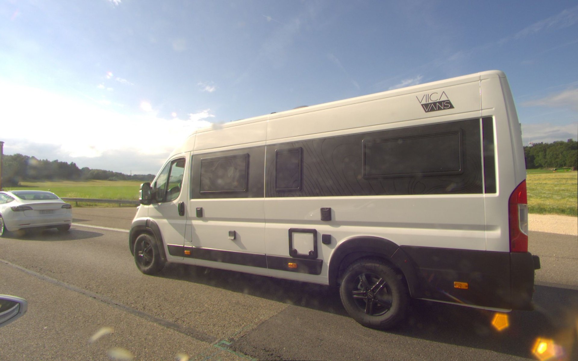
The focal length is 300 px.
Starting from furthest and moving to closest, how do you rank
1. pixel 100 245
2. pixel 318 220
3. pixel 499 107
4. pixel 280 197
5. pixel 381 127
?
pixel 100 245 > pixel 280 197 > pixel 318 220 > pixel 381 127 > pixel 499 107

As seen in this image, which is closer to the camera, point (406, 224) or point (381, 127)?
point (406, 224)

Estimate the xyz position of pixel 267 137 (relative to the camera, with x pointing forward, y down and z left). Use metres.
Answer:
(3.91, -0.62, 0.29)

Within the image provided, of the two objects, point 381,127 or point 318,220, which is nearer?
point 381,127

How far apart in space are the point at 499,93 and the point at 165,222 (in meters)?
4.74

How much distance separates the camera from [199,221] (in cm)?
448

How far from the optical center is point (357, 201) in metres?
3.18

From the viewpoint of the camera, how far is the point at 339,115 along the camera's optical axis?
3.41 metres

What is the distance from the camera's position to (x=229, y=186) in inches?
195

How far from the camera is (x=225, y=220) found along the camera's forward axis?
13.7ft

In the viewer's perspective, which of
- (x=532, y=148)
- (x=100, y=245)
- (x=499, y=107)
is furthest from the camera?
(x=100, y=245)

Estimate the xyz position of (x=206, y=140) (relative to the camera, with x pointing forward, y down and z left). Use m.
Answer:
(4.54, -0.66, 1.27)

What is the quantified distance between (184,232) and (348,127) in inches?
117

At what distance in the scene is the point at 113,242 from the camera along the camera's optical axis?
826cm

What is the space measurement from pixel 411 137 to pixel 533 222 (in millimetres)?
1220

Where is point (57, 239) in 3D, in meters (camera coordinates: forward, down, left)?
(8.77, 1.53, 6.88)

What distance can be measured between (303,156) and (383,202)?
3.59 ft

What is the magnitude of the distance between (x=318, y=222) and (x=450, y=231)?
1.34 m

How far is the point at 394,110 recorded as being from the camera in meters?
3.09

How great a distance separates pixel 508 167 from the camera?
254cm

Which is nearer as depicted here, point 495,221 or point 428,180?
point 495,221

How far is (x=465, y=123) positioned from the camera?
2.71 metres

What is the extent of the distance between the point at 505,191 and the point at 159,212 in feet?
15.6
